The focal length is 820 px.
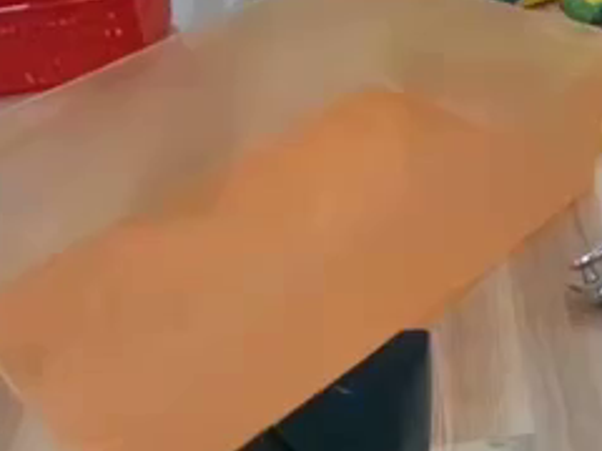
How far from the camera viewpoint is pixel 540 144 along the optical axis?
309 millimetres

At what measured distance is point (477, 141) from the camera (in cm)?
39.2

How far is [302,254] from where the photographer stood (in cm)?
35.6

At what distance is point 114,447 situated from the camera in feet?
0.962

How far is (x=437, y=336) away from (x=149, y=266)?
137 millimetres

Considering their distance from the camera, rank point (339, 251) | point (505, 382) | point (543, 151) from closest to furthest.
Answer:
point (505, 382) < point (543, 151) < point (339, 251)

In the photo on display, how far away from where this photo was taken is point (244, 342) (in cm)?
31.8

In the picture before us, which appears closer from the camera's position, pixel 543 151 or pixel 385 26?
pixel 543 151

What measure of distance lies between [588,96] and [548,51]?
1.80 inches

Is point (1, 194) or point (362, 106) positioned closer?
point (1, 194)

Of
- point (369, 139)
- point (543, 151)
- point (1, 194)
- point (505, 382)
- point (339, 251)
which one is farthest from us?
point (369, 139)

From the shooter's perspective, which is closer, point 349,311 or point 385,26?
point 349,311

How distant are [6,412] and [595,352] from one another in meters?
0.215

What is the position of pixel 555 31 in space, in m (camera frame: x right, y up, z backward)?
(0.109, 0.085, -0.338)

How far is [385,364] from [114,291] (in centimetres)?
28.3

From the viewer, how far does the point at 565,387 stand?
26.3 cm

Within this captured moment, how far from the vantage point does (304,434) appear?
77 millimetres

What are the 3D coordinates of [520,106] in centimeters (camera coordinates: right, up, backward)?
(10.5, 5.7, -37.9)

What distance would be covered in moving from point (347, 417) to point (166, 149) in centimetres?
35.1

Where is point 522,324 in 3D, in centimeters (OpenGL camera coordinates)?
(8.1, -3.7, -29.1)

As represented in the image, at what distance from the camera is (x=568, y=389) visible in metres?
0.263

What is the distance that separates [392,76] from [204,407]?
0.751 ft

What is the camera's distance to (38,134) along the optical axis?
38.0cm
